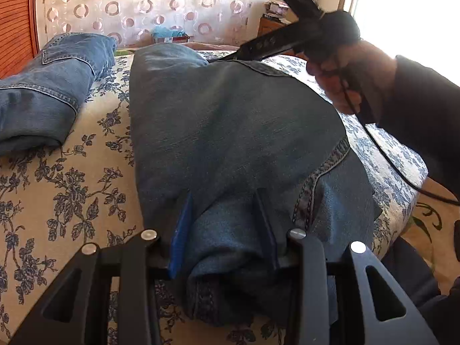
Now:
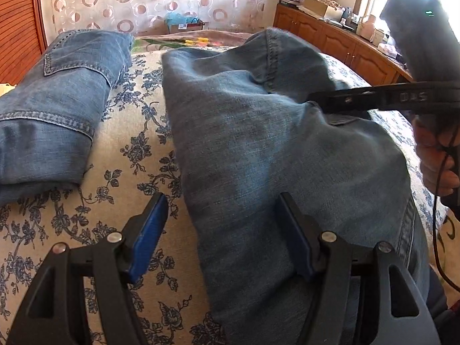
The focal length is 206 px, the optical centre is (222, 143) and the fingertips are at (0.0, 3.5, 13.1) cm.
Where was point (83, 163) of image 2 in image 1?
[67, 128]
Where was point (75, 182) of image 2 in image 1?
[59, 140]
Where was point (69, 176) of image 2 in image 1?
[55, 134]
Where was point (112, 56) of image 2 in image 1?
[98, 53]
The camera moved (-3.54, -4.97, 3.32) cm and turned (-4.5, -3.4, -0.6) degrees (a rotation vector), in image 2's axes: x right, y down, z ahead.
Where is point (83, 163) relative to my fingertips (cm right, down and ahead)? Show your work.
Same point in image 1: (67, 128)
Lens distortion: too large to triangulate
Depth ≈ 14.8 cm
Right of the camera ≈ -12.1 cm
Down from the camera ≈ 1.7 cm
From the fingertips = (right, down, depth) − fingertips = (-12.1, 1.7, 14.8) − (0.0, 3.5, 13.1) = (-12.1, -1.8, 1.7) cm
Would closing now pinch that exact spot? no
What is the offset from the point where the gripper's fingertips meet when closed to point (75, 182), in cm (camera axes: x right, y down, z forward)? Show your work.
Same point in image 1: (59, 140)
Lens distortion: too large to triangulate
Depth ≈ 13.5 cm
Right of the camera ≈ -12.0 cm
Down from the camera ≈ 3.2 cm
From the fingertips = (right, down, depth) − fingertips = (-12.0, 3.2, 13.5) − (0.0, 3.5, 13.1) = (-12.0, -0.3, 0.4) cm
Would closing now pinch that exact spot? no
